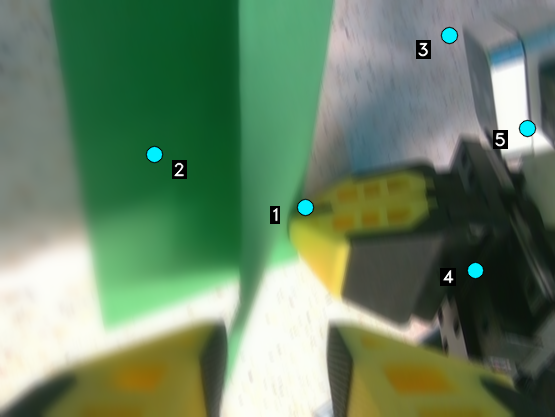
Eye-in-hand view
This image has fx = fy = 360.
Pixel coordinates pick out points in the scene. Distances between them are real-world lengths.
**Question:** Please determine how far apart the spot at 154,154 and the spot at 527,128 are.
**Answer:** about 0.125m

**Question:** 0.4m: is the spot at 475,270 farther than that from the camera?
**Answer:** no

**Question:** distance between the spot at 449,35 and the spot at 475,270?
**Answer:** about 0.158m

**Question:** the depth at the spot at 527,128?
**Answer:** about 0.116m

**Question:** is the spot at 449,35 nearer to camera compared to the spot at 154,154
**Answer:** no

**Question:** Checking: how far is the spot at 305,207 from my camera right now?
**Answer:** about 0.174m

